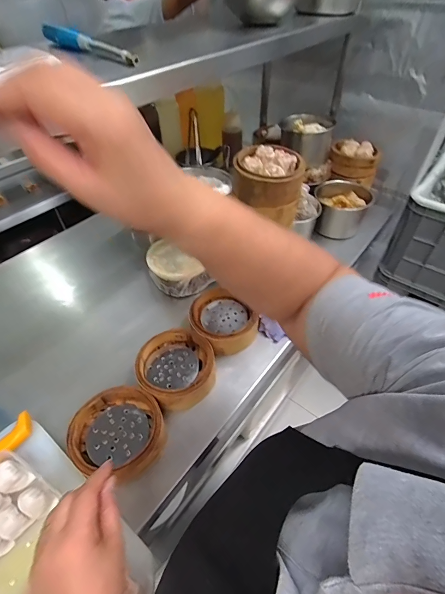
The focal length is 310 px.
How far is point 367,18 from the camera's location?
73.4 centimetres

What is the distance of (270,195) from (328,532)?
531 millimetres

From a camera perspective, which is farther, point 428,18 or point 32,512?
point 428,18

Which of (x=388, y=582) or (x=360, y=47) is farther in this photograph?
(x=360, y=47)

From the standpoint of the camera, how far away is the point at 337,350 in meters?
0.276

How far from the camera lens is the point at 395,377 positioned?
0.218 m

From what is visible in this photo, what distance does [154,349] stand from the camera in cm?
60.8

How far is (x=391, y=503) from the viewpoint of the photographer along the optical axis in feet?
0.516

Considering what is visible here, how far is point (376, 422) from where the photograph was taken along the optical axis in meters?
0.220

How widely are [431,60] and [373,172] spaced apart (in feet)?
0.919

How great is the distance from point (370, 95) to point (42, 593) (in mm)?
1121

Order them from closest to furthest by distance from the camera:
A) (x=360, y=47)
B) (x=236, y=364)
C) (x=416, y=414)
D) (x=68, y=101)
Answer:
(x=68, y=101)
(x=416, y=414)
(x=236, y=364)
(x=360, y=47)

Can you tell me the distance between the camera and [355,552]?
0.499ft

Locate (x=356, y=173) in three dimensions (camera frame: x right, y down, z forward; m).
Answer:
(0.400, -0.368, 0.928)

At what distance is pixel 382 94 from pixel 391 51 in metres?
0.111

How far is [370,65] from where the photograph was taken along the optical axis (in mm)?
827

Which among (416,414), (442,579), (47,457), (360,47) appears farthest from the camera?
(360,47)

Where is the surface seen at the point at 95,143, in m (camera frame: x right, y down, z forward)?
(-0.072, -0.087, 0.177)

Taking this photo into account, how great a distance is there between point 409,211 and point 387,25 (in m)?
0.494

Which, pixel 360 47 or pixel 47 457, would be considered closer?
pixel 47 457

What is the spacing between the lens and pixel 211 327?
2.179 feet

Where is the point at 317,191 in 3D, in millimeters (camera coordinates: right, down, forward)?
(270, -298, 884)

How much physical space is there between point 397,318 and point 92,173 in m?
0.245
